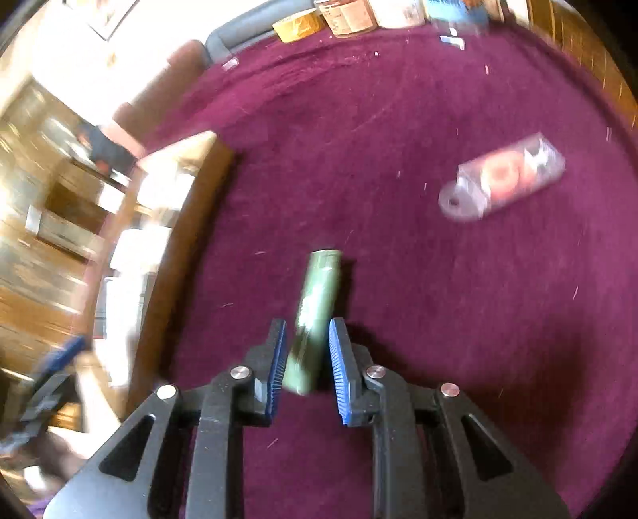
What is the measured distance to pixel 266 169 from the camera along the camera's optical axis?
21.1 centimetres

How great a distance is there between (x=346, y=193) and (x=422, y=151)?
0.215 ft

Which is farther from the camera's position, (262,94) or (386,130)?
(262,94)

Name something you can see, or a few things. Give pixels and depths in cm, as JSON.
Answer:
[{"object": "cardboard tray", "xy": [188, 224], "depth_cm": 20.1}, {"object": "green lighter", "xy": [314, 320], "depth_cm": 12.4}]

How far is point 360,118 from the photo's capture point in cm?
18.6

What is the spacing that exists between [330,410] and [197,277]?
0.150 metres

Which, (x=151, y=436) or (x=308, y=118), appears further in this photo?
(x=308, y=118)

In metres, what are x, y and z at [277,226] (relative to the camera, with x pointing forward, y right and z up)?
(0.179, -0.021, 0.026)

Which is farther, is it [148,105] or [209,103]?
[148,105]

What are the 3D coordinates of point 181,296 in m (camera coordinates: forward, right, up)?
(0.200, -0.112, -0.030)

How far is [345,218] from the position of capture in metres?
0.156

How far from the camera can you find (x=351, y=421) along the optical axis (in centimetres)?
6.3

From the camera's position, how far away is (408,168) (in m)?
0.149

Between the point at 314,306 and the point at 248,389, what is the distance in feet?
0.203

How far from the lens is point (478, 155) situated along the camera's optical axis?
12.8 cm

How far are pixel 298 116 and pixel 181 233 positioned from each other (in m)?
0.165

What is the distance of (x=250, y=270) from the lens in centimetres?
17.5

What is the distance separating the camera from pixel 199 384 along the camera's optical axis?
15.8 centimetres
